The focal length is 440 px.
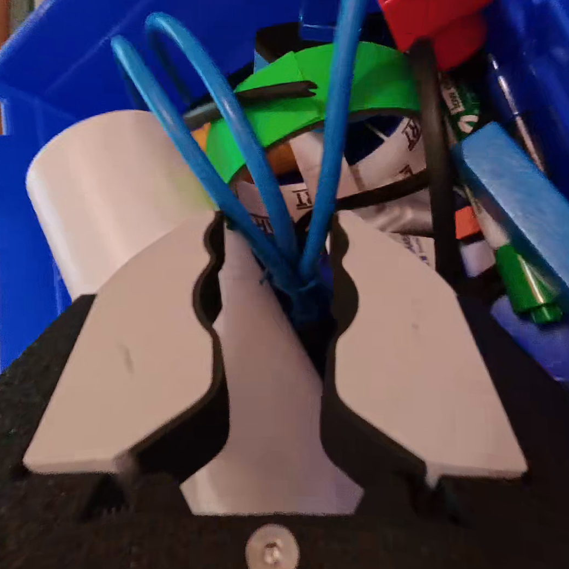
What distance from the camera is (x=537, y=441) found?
6.7 centimetres

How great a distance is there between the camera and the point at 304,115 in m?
0.122

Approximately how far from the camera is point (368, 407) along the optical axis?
0.072m

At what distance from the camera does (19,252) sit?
0.608 ft

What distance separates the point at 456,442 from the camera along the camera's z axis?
0.221ft

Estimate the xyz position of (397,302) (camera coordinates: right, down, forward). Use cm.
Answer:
(2.3, 0.3, 9.2)

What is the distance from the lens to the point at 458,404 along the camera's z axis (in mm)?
73

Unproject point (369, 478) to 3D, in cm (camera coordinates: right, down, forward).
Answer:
(1.4, 3.1, 7.4)

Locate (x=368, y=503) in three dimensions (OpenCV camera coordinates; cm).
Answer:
(1.1, 2.8, 6.0)

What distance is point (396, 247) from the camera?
0.353ft

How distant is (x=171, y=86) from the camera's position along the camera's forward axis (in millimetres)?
227

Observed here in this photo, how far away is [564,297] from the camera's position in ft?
0.424
